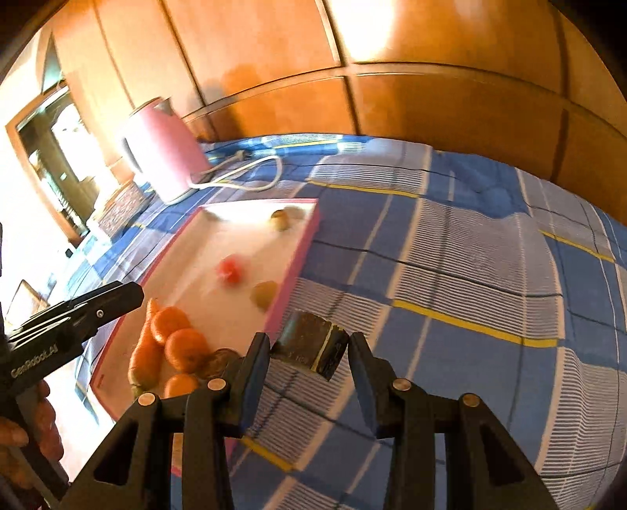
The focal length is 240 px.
Prompt: What distance is the pink-rimmed tray at (290, 283) from the camera at?
Response: 21.6cm

Prompt: How do the point at (480, 182) and the point at (455, 269) compare, which is closer to the camera?
Response: The point at (455, 269)

Prompt: What is the distance between the camera and the point at (502, 281)?
Response: 17.4cm

Prompt: What's the distance to the point at (228, 208) from the camera position?
Response: 31.8cm

Prompt: Looking at this photo, what's the depth of the point at (239, 427)?
Response: 6.3cm

